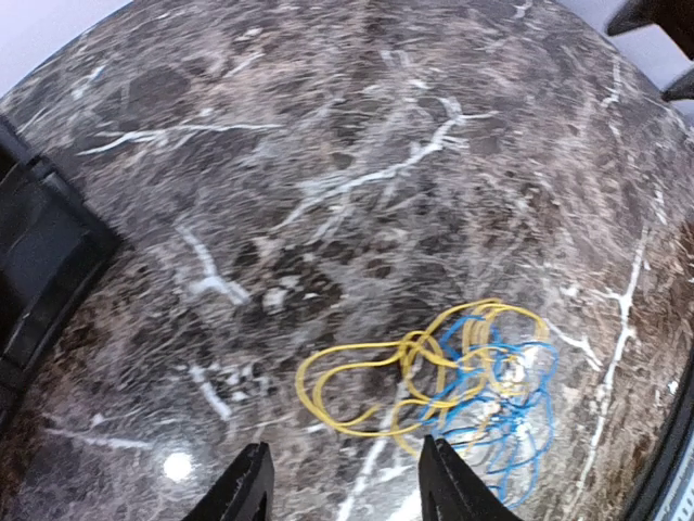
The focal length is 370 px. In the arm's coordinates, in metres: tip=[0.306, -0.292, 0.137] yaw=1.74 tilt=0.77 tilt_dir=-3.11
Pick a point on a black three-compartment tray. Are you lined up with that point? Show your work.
Black three-compartment tray: pixel (56, 249)
Going straight down, the gripper lands at: (317, 423)
Gap right in the image: about -0.193 m
Gap up in the image: about 0.104 m
Image right, in the arm's axes = (cos(yaw), sin(yaw)) = (cos(1.74), sin(1.74)) = (-0.168, 0.986)
Image up, in the arm's axes = (-sin(yaw), cos(yaw)) = (-0.986, -0.168)
Move = gap right * image right + gap up * image up = -0.193 * (-0.168, 0.986) + 0.104 * (-0.986, -0.168) = (-0.070, -0.208) m
Target = tip + move = (0.306, -0.292) + (-0.070, -0.208) = (0.236, -0.500) m
Distance to move = sqrt((-0.070)^2 + (-0.208)^2) = 0.219 m
Lined up (within 0.02 m)? 0.219 >= 0.02, so no
